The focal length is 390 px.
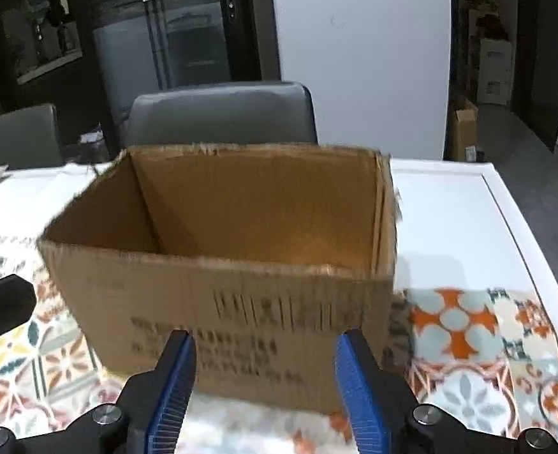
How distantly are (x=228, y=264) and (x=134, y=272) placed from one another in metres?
0.061

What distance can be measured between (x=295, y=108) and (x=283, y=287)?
523 mm

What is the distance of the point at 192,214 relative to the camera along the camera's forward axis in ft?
1.213

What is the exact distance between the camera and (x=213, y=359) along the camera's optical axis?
254mm

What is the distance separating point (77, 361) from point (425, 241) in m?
0.400

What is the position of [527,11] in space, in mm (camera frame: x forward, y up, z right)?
(2371, 1748, 2033)

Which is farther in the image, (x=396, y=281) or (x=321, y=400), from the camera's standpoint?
(x=396, y=281)

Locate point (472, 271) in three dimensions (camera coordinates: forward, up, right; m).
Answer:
(0.391, -0.047, 0.211)

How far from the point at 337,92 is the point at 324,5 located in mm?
315

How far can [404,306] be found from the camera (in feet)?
1.185

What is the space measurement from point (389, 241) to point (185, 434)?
0.696 ft

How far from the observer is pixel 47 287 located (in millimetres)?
424

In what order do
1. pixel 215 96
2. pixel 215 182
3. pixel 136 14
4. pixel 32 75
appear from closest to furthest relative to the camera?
pixel 215 182 < pixel 215 96 < pixel 136 14 < pixel 32 75

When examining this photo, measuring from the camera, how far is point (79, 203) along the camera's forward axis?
279 millimetres

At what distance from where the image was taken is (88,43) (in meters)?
1.419

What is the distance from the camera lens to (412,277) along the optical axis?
39.3cm

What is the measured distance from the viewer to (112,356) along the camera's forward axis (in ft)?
0.969

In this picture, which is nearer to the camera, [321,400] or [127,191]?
[321,400]

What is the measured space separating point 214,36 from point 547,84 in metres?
2.409

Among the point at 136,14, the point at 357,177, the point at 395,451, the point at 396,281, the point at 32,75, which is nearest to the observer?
the point at 395,451

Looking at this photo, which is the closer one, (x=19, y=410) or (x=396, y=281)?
(x=19, y=410)

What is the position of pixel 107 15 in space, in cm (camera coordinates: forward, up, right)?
(134.3, 88.0, -70.0)

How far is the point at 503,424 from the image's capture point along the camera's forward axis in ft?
0.798
